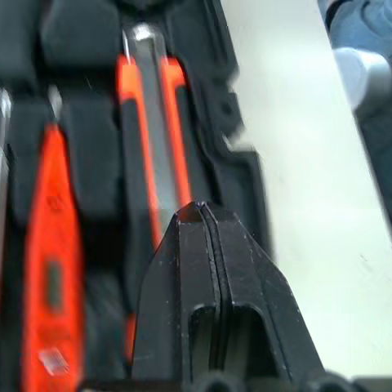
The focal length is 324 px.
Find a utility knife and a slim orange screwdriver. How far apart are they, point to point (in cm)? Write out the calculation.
Utility knife: at (151, 156), depth ≈ 12.4 cm
Slim orange screwdriver: at (48, 246), depth ≈ 10.9 cm
Difference in the image plane ≈ 4.7 cm
Depth difference = 12.4 − 10.9 = 1.5 cm
Total distance = √(difference in the image plane² + depth difference²) = √(4.7² + 1.5²) = 4.9 cm
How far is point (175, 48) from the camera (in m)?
0.146
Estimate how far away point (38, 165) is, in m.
0.120
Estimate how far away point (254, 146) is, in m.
0.160
